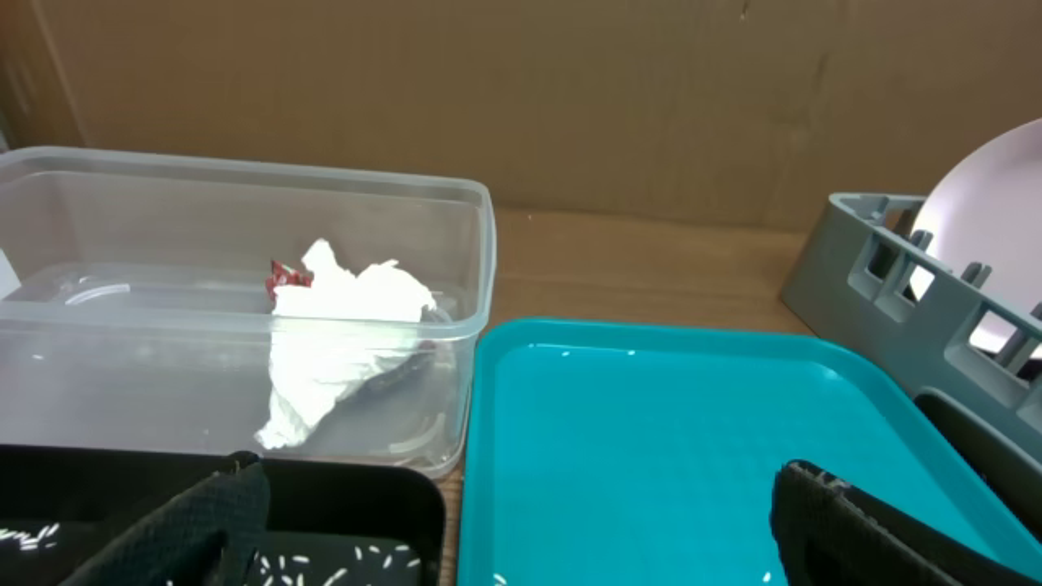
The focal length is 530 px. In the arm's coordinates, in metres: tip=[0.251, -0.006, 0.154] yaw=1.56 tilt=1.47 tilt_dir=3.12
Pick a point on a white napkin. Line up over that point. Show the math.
White napkin: at (323, 363)
Going straight down, the gripper lands: below the picture
Gap right in the picture ≈ -0.096 m
Gap up in the picture ≈ 0.165 m
Picture right, in the arm's axes = (cos(yaw), sin(yaw)) = (cos(1.56), sin(1.56)) = (0.011, 1.000)
Picture up, in the arm's axes = (-sin(yaw), cos(yaw)) = (-1.000, 0.011)
Move = gap right × picture right + gap up × picture up = -0.096 × (0.011, 1.000) + 0.165 × (-1.000, 0.011) = (-0.166, -0.094) m
Target = tip + move = (0.251, -0.006) + (-0.166, -0.094) = (0.085, -0.100) m
Distance to move = √((-0.166)² + (-0.094)²) = 0.191 m
Lined up before the move (within 0.02 m)? 0.191 ≥ 0.02, so no
